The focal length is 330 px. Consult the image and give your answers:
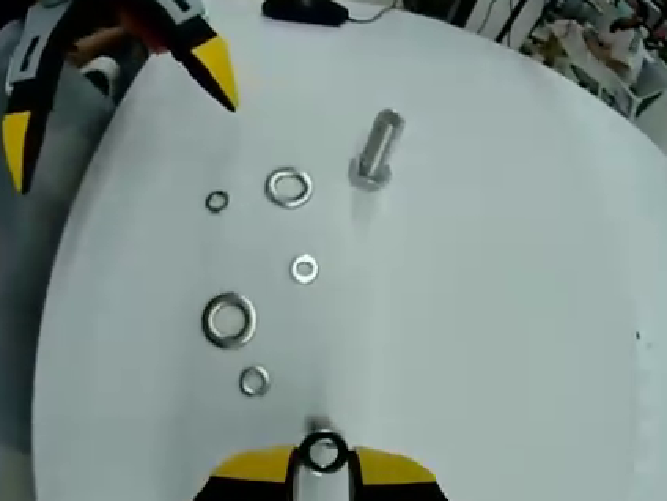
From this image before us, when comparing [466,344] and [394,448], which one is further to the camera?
[466,344]

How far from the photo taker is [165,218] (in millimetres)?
225

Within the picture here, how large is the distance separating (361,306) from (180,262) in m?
0.13

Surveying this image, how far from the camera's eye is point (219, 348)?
19.4 centimetres

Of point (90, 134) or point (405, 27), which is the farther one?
point (405, 27)

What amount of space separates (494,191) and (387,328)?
6.82 inches

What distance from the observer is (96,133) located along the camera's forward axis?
0.26 m

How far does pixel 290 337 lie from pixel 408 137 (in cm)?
20.7

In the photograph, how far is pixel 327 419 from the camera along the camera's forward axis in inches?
7.34

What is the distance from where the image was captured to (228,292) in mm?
210

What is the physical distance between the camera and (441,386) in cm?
20.6

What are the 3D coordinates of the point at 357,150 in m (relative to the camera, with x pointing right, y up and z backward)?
(0.021, 0.085, -0.276)

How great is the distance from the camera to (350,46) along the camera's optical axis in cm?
34.9

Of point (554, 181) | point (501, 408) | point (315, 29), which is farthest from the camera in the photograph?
point (315, 29)

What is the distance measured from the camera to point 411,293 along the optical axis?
0.753ft

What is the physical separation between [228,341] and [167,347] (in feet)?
0.14

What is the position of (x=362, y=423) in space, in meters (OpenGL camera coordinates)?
(0.020, -0.107, -0.189)

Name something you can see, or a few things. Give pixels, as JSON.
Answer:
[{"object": "small washer", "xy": [324, 454]}]
